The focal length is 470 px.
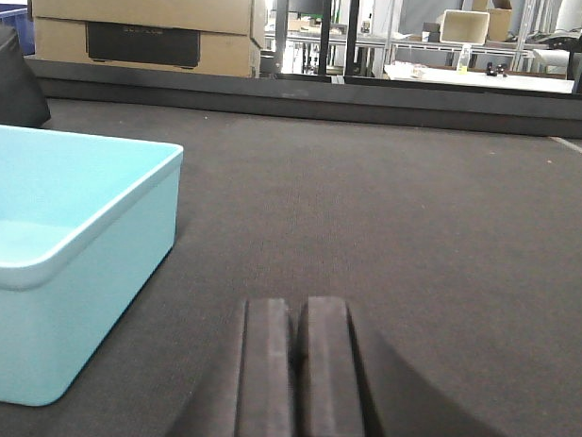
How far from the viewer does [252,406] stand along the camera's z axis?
7.7cm

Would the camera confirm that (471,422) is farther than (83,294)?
No

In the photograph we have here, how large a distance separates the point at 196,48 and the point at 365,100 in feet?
1.31

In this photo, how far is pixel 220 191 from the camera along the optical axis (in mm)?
633

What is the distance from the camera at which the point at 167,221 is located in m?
0.43

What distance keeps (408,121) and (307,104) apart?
236mm

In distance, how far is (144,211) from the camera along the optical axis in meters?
0.37

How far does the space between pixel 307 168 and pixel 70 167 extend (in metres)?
0.38

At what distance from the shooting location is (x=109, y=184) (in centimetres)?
45.7

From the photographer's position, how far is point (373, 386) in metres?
0.09

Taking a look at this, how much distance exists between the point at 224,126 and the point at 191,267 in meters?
0.56

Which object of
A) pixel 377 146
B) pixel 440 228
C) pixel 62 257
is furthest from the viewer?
pixel 377 146

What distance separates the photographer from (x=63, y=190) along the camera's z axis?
1.530 ft

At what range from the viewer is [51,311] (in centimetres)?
26.1

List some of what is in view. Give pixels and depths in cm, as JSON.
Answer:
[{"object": "blue bin", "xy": [68, 265], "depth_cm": 26.5}]

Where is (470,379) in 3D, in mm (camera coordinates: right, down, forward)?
(122, 110, 327)

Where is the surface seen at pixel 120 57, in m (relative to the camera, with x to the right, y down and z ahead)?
(-0.386, -0.366, 1.063)

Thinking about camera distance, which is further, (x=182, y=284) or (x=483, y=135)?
(x=483, y=135)
